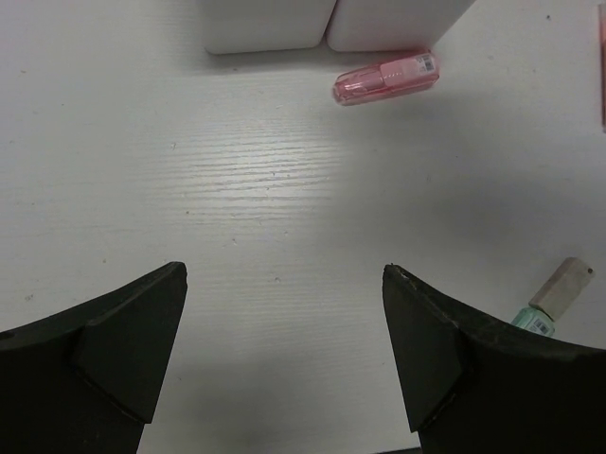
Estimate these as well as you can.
Point x=315, y=126 lies at roughly 29 cm from the camera.
Point x=419, y=43 lies at a distance from point x=596, y=301 of about 26 cm.
Relative to the camera, point x=130, y=129 sits at a depth of 27 cm.
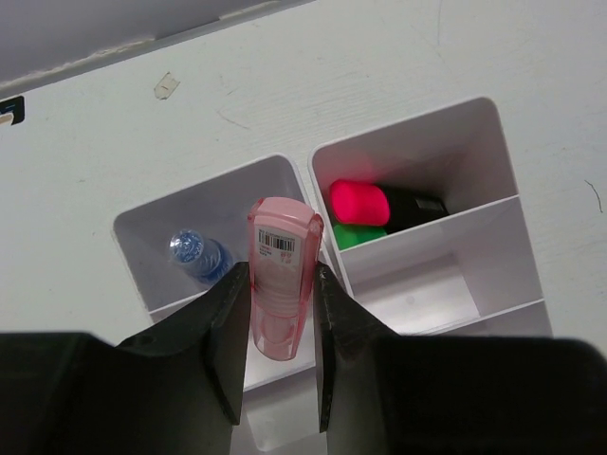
Point x=127, y=216 lies at roughly 18 cm from the camera.
Point x=127, y=216 lies at a distance from point x=174, y=54 of about 27 cm.
Relative to the camera, point x=389, y=214 sits at a depth of 23 cm.
